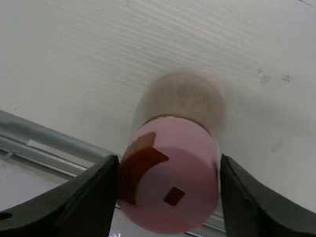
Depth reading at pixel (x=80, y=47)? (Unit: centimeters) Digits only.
22.5
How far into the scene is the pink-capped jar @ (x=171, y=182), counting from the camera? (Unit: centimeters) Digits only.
13.1
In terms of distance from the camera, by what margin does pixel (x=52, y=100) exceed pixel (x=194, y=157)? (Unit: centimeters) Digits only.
11.4
